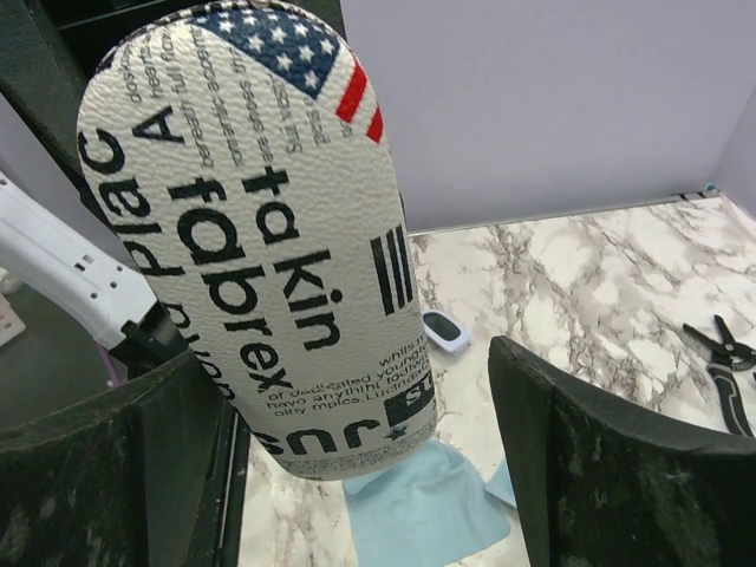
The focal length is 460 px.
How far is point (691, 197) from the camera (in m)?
0.723
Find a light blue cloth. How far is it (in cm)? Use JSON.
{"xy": [423, 513], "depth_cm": 42.4}
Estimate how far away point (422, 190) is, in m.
0.710
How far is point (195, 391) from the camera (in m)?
0.112
